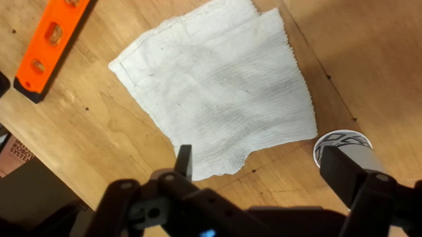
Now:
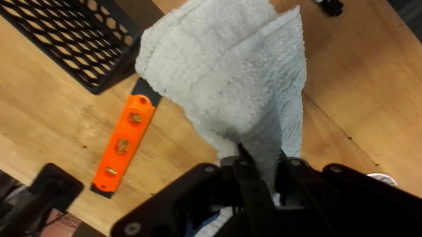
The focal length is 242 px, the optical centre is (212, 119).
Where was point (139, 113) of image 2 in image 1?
out of view
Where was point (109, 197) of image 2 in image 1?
[36, 101]
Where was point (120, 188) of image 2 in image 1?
[50, 94]
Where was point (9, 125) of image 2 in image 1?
out of view
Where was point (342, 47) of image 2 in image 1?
out of view
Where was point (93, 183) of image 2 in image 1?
[16, 78]
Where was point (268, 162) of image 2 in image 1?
on the gripper
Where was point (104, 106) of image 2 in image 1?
out of view
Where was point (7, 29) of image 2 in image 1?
out of view
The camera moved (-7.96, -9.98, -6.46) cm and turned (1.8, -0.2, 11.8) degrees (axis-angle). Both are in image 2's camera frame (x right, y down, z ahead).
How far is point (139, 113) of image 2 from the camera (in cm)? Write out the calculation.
Same point in image 1: out of view, so can't triangulate
Estimated depth: about 35.8 cm
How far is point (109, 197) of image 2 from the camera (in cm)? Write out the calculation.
Same point in image 1: (36, 101)
Lens distortion: small
Corrected for the turn = (36, 101) rotated by (-1.8, 0.2, -11.8) degrees = (38, 145)
Shift in x = 38 - 109 = -71 px
Pixels from centre = 38 - 212 = -174 px
Depth = (focal length * move right - pixels from centre * move ahead) / shift = (242 * (-7.96) - (-174) * (-6.46)) / (-71) = (-1926.32 - 1124.04) / (-71) = -3050.36 / (-71) = 43.0 cm
